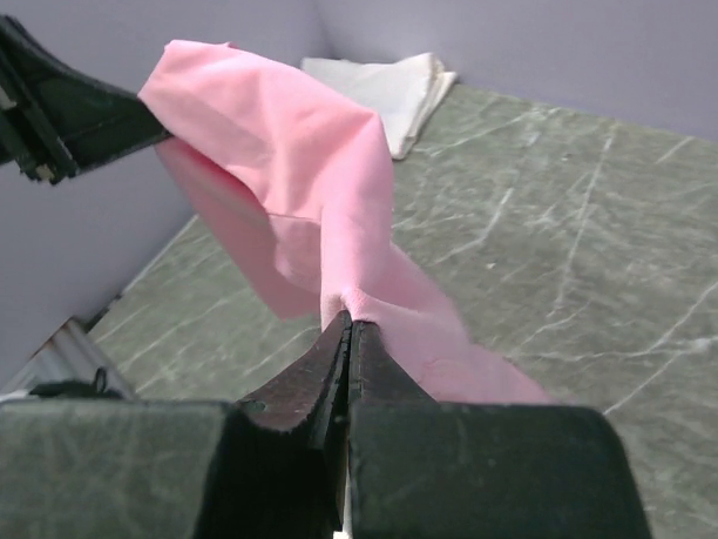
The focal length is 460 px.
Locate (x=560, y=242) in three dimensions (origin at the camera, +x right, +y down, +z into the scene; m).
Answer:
(0.250, -0.033, 0.565)

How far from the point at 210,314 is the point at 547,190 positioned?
0.51 meters

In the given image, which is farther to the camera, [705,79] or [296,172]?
[705,79]

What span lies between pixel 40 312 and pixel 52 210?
175 millimetres

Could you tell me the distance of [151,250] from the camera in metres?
0.85

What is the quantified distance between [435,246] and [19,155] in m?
0.46

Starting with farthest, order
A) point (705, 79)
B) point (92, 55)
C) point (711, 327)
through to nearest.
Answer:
point (92, 55)
point (705, 79)
point (711, 327)

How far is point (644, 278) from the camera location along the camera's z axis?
0.51m

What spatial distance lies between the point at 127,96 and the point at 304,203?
145 mm

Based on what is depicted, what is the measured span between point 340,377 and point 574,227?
553 millimetres

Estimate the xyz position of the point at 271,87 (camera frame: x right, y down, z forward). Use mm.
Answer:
(-57, -119, 301)

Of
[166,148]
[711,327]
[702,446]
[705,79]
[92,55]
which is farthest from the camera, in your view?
[92,55]

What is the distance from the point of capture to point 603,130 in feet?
2.07

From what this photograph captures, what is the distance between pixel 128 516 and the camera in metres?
0.03

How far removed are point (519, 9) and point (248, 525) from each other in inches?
28.57

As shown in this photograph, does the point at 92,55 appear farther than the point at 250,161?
Yes

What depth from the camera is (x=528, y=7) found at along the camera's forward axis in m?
0.60

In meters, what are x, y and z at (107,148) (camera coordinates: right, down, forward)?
(-0.174, -0.084, 0.320)

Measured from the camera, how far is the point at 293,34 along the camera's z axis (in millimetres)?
886

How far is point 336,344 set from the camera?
0.11m

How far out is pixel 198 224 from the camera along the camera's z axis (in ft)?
2.68

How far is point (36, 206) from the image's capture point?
688 millimetres

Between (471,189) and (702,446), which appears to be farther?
(471,189)
